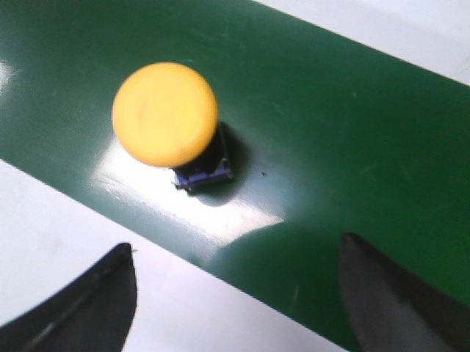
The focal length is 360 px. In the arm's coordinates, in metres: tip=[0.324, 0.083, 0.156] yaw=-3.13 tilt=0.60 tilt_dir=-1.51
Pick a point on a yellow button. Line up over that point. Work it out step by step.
Yellow button: pixel (165, 113)
Spot straight below the gripper: (245, 262)
Gap right in the image ≈ -0.026 m
Gap up in the image ≈ 0.053 m
Image right, in the arm's axes = (cos(yaw), sin(yaw)) = (cos(-3.13), sin(-3.13)) = (-1.000, -0.012)
Image up, in the arm's axes = (-sin(yaw), cos(yaw)) = (0.012, -1.000)
Move = gap right × image right + gap up × image up = -0.026 × (-1.000, -0.012) + 0.053 × (0.012, -1.000) = (0.027, -0.053) m
Goal = tip + move = (0.324, 0.083) + (0.027, -0.053) = (0.351, 0.030) m
Length of the move = √(0.027² + (-0.053)²) = 0.059 m
Already lined up (within 0.02 m)? 0.059 ≥ 0.02, so no
